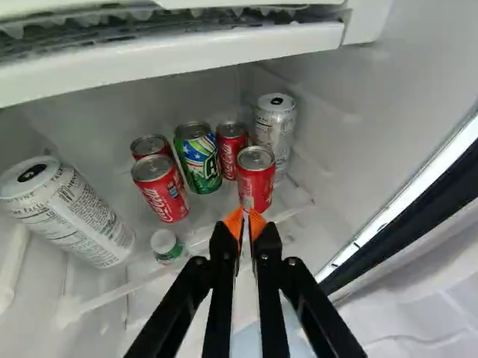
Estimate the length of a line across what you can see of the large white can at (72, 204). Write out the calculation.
Actual span ≈ 6.5 cm
Edges: (47, 239), (88, 184)
Span in the image = √((88 - 47)² + (239 - 184)²) = 69 px
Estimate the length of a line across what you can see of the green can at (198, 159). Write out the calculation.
Actual span ≈ 12.1 cm
Edges: (190, 122), (207, 193)
Span in the image = √((207 - 190)² + (193 - 122)²) = 73 px
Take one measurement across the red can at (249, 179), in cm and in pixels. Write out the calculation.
Actual span ≈ 5.3 cm
Edges: (237, 179), (273, 179)
Span in the image = 273 - 237 = 36 px
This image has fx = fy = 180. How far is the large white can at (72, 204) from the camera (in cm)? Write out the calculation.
Distance = focal length × actual span / span in the image = 180 × 6.5 / 69 = 17.0 cm
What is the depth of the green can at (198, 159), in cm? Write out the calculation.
Distance = focal length × actual span / span in the image = 180 × 12.1 / 73 = 29.8 cm
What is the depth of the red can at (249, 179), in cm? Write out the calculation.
Distance = focal length × actual span / span in the image = 180 × 5.3 / 36 = 26.5 cm
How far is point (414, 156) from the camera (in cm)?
16.4
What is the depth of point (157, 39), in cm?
9.3
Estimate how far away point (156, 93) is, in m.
0.34
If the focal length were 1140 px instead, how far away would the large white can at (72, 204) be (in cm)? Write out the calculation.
Distance = focal length × actual span / span in the image = 1140 × 6.5 / 69 = 107.4 cm
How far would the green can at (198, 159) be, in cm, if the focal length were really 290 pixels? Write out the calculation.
Distance = focal length × actual span / span in the image = 290 × 12.1 / 73 = 48.1 cm
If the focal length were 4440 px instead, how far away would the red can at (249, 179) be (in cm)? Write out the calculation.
Distance = focal length × actual span / span in the image = 4440 × 5.3 / 36 = 653.7 cm
